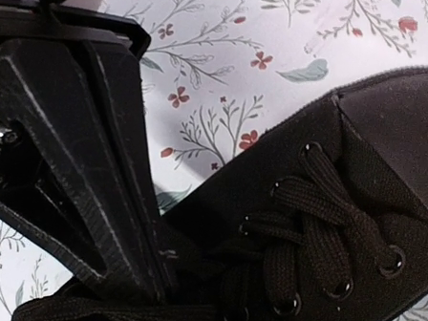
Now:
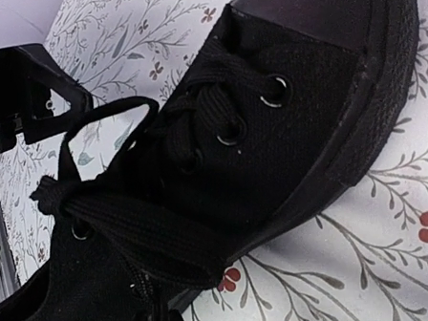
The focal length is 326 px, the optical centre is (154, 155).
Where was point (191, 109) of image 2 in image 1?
[294, 241]
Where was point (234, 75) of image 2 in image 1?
[359, 233]
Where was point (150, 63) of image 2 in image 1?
[171, 83]
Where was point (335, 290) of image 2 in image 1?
out of view
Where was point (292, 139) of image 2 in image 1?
[382, 304]
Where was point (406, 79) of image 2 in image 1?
out of view
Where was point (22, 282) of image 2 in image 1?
out of view
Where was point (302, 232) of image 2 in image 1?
out of view
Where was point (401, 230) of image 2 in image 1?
out of view
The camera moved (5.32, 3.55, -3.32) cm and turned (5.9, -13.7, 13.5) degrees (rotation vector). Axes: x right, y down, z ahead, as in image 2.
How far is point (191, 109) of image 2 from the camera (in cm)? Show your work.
Match in image 1: (294, 241)
Lens distortion: too large to triangulate
Depth ~ 10.4 cm
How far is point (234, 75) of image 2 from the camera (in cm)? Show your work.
Match in image 1: (359, 233)
Lens distortion: too large to triangulate
Depth ~ 9.1 cm
